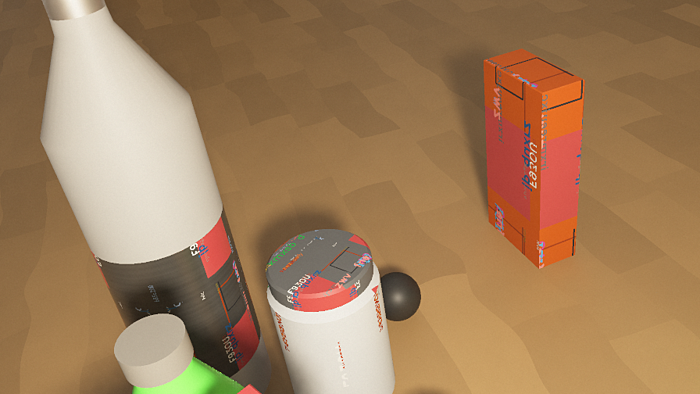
A straight line from the box at column 533, row 153 to the jar at column 330, row 314 would be 219 mm long.
Relative to the camera, the box at column 533, row 153 sits at a depth of 513 mm.
The ball at column 400, row 295 lies at a distance from pixel column 137, row 274 of about 208 mm.
The distance between the lens and pixel column 537, row 179 is 521 mm.
From the lens, the ball at column 400, row 295 is about 515 mm away.
The depth at the jar at column 330, row 314 is 402 mm.
